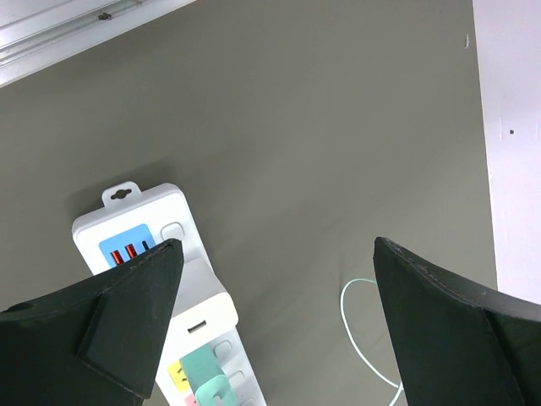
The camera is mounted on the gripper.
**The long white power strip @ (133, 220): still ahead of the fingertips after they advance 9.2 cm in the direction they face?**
Nope.

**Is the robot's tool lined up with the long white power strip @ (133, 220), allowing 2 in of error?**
Nope.

